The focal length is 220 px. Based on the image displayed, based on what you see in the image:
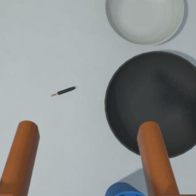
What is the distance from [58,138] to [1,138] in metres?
0.110

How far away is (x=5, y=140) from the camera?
42.0 centimetres

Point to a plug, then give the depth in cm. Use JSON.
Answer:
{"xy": [64, 91], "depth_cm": 42.5}

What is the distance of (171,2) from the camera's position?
43.3 cm

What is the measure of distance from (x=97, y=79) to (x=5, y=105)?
18.8 centimetres

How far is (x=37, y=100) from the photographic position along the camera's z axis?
0.428 meters

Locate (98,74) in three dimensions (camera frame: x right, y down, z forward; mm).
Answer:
(0, -47, 437)

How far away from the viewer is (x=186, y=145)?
15.46 inches

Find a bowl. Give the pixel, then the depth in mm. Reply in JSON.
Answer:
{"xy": [159, 100], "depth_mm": 437}

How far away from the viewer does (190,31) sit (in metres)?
0.453

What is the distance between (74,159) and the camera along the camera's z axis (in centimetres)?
42.6

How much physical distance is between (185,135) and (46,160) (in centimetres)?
26.5

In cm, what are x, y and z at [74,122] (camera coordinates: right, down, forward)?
(-4.7, 4.8, 43.0)

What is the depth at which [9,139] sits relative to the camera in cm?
42.1

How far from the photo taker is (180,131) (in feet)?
1.372
